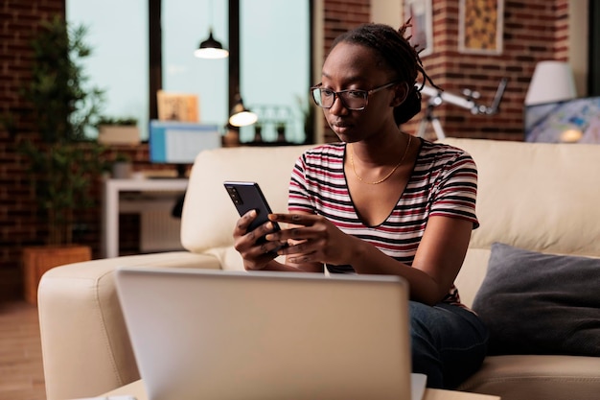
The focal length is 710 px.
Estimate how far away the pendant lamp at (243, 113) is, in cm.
427.3
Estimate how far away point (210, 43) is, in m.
4.79
